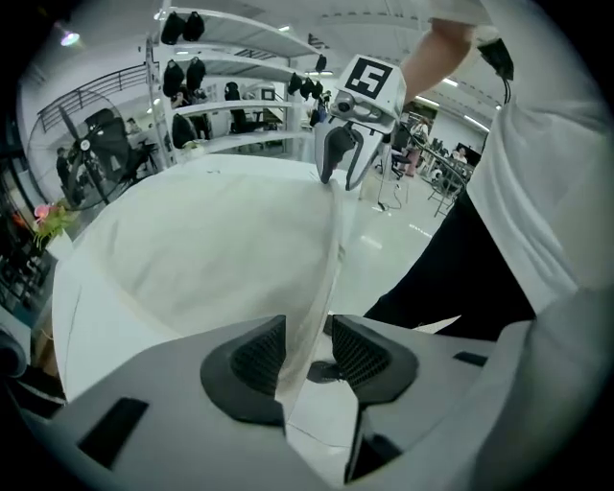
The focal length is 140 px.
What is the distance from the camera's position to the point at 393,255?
1.251m

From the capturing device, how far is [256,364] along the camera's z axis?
0.071 meters

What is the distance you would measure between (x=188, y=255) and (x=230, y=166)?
34.5cm

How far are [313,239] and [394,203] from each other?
222.7 cm

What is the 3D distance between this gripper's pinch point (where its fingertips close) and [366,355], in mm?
50

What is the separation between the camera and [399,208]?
1.841m

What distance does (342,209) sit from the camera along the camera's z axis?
24.5 centimetres

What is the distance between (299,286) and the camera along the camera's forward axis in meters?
0.143

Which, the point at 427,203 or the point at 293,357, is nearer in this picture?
the point at 293,357

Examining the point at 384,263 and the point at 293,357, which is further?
the point at 384,263

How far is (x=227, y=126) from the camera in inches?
119.87

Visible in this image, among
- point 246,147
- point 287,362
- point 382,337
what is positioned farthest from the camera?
point 246,147

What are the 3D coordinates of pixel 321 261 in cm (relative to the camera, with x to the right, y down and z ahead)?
(1.7, 1.9, 16.7)

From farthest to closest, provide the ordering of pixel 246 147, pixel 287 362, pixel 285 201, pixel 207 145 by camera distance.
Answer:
1. pixel 246 147
2. pixel 207 145
3. pixel 285 201
4. pixel 287 362

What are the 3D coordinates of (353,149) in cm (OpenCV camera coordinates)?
(8.6, -18.0, 23.6)

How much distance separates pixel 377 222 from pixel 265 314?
1.718 meters

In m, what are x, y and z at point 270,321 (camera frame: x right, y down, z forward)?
(-0.027, 0.057, 0.097)

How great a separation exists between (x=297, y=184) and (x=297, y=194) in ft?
0.139

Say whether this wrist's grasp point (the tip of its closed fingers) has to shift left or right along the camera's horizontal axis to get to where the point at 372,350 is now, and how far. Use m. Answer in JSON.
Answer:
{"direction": "right", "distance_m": 0.027}

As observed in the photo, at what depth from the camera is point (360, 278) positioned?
1.075 m

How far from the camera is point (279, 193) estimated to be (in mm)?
264

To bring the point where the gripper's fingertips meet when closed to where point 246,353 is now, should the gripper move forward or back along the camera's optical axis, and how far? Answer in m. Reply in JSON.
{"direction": "back", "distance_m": 0.046}

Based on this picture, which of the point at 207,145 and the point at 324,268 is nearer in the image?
the point at 324,268

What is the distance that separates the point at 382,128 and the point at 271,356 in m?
0.289

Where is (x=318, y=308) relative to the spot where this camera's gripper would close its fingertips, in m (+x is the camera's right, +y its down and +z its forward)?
(0.003, 0.006, 0.019)

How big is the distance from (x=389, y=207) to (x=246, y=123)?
8.468 ft

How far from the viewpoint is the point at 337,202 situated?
0.255 meters
